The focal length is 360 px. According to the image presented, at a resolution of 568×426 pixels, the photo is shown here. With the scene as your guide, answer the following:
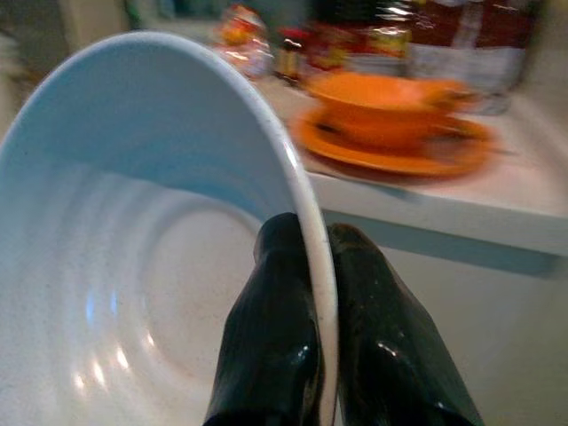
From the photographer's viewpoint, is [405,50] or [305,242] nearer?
[305,242]

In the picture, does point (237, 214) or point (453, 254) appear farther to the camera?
point (453, 254)

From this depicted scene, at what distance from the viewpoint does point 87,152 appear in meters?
0.138

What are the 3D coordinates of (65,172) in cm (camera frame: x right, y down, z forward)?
(-8.5, -1.3, 14.0)

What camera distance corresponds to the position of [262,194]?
11.5 cm

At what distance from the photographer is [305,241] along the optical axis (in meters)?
0.067

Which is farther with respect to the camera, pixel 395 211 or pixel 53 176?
pixel 395 211

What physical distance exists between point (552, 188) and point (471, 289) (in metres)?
0.119

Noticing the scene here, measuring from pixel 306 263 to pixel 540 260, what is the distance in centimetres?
33.6

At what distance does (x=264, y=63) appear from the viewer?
29.29 inches

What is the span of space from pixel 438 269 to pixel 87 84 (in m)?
0.346

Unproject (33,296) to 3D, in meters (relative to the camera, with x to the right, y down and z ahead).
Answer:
(-0.101, 0.036, 0.145)

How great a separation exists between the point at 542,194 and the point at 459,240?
3.02 inches

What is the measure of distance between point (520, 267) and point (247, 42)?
0.622 meters

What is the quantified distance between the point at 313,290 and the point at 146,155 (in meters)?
0.101

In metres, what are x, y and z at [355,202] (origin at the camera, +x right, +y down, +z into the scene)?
(0.071, -0.004, 0.346)

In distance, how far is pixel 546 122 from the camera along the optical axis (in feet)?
1.390

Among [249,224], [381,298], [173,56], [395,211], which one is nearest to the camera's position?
[381,298]

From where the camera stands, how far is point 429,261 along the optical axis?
1.179ft

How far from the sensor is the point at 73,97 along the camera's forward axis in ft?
0.386

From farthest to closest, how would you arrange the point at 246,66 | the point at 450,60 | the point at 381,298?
the point at 246,66 → the point at 450,60 → the point at 381,298

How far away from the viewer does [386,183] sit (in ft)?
1.083

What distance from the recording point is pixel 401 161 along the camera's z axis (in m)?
0.348
